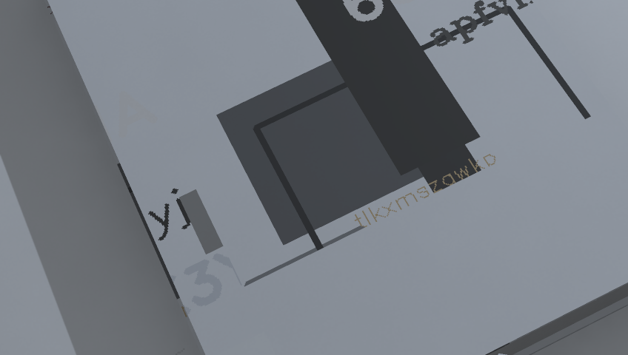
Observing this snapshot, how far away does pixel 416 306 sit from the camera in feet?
0.993

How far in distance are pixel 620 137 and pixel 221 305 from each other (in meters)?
0.119

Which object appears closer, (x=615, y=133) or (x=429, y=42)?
(x=615, y=133)

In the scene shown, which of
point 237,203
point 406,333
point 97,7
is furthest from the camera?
point 97,7

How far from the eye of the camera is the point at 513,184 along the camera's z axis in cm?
31.6

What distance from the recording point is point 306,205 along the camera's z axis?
0.322 metres

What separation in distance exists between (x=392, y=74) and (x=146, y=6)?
8.4cm

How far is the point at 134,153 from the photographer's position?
1.111ft

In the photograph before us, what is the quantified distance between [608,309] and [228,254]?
0.104m

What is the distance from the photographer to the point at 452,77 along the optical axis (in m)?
0.335

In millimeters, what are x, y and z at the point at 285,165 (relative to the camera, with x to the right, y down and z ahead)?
(-8, -3, 329)

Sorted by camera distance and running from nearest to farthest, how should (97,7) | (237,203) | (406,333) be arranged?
(406,333), (237,203), (97,7)

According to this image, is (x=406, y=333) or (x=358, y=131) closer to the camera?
(x=406, y=333)

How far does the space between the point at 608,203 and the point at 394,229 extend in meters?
0.058

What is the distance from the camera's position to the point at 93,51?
359 millimetres

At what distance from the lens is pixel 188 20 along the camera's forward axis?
359 millimetres

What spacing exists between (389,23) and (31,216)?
12.4 cm

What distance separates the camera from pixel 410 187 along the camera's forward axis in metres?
0.320

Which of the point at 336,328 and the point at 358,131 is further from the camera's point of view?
the point at 358,131

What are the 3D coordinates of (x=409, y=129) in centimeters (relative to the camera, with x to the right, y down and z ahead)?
(2.7, -1.4, 32.9)

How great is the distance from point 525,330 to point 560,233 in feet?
0.096

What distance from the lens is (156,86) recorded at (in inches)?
13.74

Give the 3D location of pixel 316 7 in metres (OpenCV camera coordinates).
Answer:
(0.001, -0.052, 0.355)
